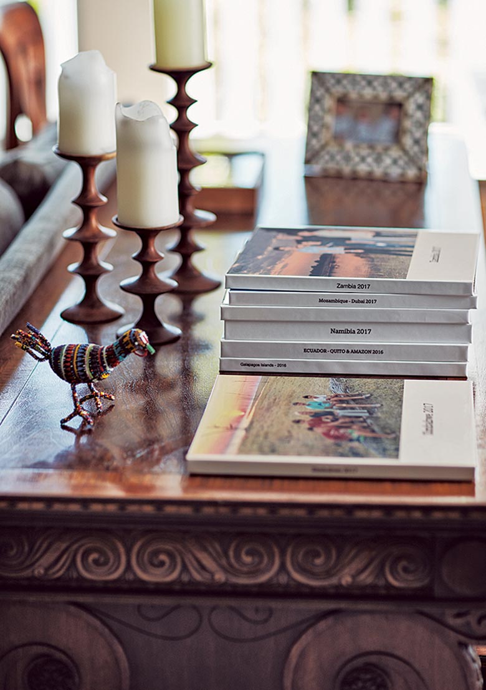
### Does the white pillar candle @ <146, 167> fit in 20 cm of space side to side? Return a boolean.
True

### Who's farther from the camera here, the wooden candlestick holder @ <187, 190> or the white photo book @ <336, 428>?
The wooden candlestick holder

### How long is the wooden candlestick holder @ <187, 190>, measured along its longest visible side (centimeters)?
29.9 cm

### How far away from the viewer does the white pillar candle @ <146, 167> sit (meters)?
1.631 m

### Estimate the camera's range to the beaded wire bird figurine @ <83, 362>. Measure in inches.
59.0 in

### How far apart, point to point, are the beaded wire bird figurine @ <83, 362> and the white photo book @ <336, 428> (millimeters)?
270 mm

